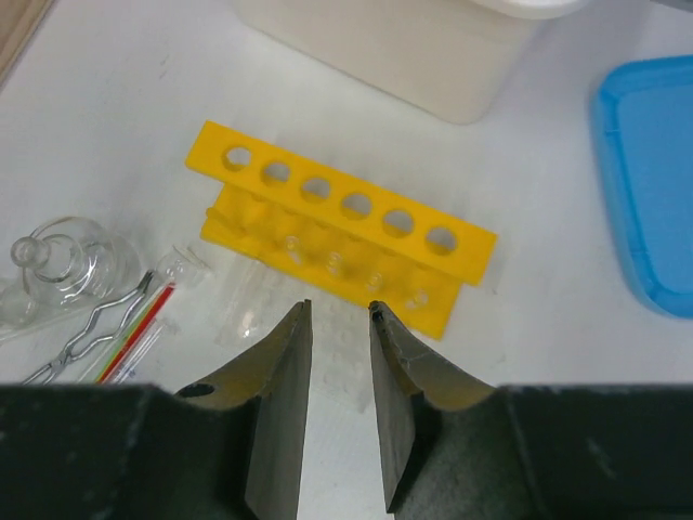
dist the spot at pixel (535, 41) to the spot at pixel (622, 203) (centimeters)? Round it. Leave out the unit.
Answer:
18
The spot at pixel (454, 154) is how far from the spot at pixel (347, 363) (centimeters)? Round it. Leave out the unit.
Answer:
22
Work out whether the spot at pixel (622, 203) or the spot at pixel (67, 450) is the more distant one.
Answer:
spot at pixel (622, 203)
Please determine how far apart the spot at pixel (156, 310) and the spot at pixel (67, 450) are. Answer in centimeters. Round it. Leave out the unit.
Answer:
38
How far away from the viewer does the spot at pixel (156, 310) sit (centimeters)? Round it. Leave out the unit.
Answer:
38
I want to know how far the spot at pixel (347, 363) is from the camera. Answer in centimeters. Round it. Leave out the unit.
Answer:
36
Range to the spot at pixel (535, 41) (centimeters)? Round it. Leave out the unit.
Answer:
41
